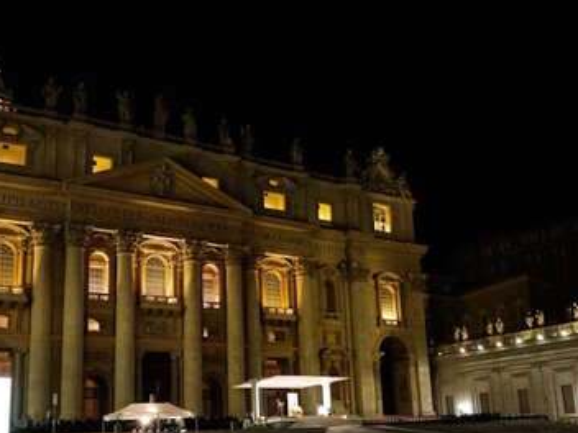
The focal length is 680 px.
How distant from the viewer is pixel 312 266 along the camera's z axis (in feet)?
134

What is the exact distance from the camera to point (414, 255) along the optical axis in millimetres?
45274

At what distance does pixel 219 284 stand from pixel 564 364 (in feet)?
67.8

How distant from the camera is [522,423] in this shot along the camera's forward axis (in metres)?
31.2

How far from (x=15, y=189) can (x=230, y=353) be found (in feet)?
42.7

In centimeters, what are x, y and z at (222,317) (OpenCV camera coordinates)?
(-355, 559, 3717)

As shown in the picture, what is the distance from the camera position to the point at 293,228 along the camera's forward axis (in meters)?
40.7

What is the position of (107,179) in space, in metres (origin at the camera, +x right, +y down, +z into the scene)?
(-8.91, -1.69, 34.98)

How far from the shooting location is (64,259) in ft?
108

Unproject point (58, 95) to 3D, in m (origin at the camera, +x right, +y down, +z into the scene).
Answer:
(-11.79, -6.06, 36.95)

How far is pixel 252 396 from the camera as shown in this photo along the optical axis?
35316 millimetres

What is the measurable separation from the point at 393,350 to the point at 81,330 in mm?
21023

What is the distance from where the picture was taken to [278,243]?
40122 mm

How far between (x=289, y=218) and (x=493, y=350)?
16129 mm

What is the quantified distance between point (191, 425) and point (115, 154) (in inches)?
624

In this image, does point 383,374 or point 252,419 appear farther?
point 383,374

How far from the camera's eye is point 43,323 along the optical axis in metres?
31.1

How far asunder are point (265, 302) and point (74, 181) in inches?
495

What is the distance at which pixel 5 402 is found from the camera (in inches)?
682

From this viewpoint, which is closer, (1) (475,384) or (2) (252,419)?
(2) (252,419)

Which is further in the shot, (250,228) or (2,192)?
(250,228)
